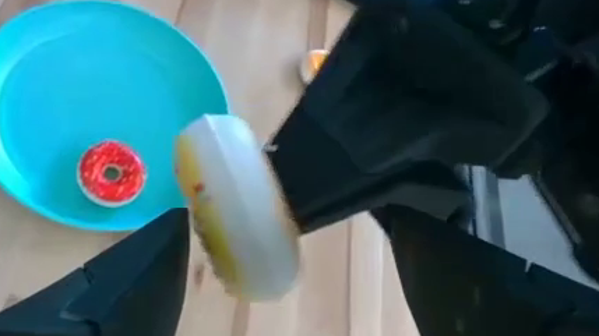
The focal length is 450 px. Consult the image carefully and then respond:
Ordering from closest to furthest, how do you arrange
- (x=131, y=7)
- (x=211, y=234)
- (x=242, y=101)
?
(x=211, y=234)
(x=131, y=7)
(x=242, y=101)

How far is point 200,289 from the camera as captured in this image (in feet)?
1.161

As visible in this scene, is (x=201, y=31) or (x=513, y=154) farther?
(x=201, y=31)

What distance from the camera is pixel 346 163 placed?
0.344ft

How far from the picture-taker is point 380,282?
0.445 metres

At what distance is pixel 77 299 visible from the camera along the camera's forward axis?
6.1cm

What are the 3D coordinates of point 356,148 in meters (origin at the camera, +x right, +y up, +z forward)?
(0.013, 0.005, 0.106)

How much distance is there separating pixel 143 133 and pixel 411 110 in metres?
0.305

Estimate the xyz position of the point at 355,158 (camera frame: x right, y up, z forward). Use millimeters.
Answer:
(12, 2, 105)

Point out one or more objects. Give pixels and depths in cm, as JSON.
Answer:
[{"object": "pale yellow-and-white donut", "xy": [235, 205], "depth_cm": 9.3}]

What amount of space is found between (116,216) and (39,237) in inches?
2.11

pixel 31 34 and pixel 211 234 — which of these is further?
pixel 31 34

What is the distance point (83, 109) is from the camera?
35.0 cm

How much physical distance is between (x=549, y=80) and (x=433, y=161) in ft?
0.106

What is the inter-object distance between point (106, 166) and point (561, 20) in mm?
307

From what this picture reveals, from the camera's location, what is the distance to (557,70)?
0.361ft

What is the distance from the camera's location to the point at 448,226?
3.77 inches

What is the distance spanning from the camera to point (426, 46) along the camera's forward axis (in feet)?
0.357
